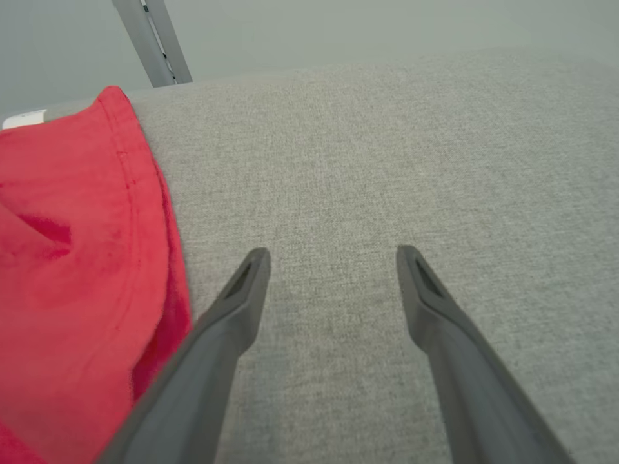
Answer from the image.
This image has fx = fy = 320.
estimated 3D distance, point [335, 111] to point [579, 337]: 18 centimeters
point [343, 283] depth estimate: 12 centimeters
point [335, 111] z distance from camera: 21 centimeters
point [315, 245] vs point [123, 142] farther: point [123, 142]
